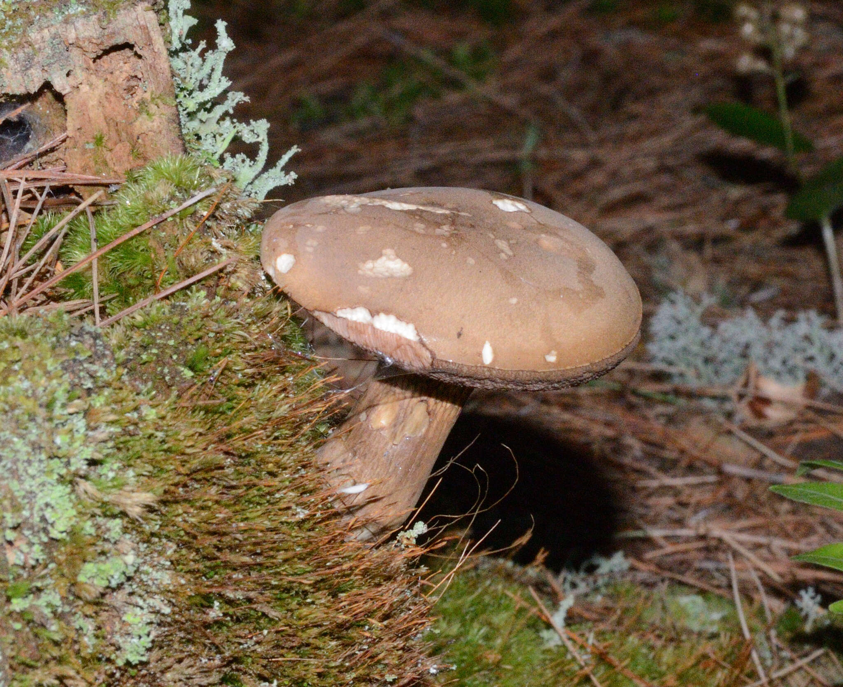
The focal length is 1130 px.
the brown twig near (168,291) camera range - 0.300 metres
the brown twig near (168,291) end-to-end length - 0.040 metres
